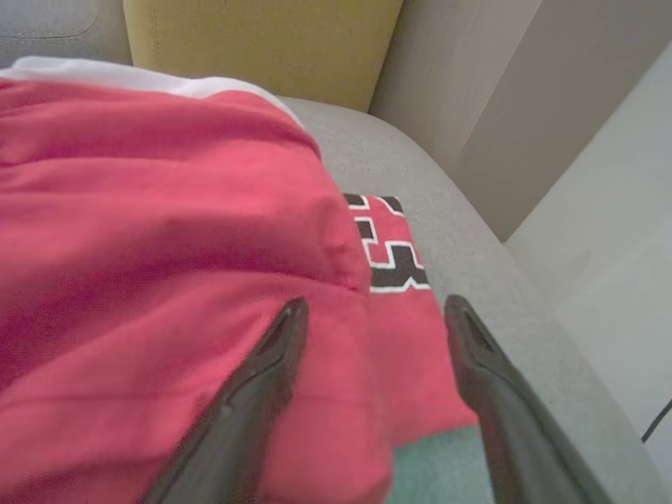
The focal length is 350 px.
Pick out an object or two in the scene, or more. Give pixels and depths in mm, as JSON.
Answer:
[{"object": "garment", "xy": [131, 246], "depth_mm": 85}]

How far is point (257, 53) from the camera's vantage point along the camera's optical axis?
0.423 metres

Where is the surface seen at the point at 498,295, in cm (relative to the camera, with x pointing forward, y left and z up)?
(23.9, -11.8, -3.2)

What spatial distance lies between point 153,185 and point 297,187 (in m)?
0.040

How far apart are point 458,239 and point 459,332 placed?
0.205m

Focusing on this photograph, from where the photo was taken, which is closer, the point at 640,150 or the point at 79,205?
the point at 79,205

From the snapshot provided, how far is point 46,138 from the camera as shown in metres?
0.100

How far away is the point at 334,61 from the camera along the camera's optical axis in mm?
459

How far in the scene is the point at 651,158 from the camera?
42.9 cm

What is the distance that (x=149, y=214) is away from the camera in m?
0.088

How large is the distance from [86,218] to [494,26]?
0.418 metres

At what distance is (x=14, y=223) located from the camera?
8.2 cm

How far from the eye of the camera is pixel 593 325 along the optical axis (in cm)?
51.6

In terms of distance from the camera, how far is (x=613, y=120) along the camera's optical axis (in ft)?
1.541

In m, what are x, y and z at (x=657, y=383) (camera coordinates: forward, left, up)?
(0.433, -0.469, -0.191)

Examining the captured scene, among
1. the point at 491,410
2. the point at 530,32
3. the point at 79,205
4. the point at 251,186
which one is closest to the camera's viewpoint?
the point at 491,410

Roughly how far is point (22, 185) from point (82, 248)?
2.7 cm

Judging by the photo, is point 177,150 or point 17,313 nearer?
point 17,313
